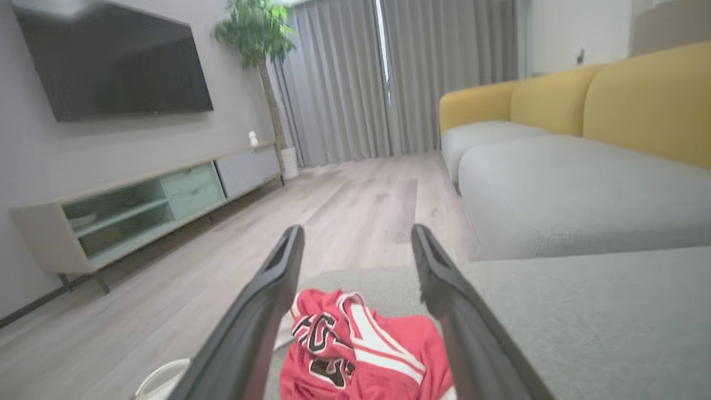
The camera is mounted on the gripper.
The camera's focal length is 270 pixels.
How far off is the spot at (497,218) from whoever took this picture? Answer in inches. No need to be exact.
29
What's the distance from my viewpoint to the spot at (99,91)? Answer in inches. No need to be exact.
61
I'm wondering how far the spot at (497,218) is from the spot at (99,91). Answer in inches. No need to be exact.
88
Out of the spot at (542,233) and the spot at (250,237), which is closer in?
spot at (542,233)
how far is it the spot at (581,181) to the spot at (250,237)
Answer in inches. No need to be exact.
66
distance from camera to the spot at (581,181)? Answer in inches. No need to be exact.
27
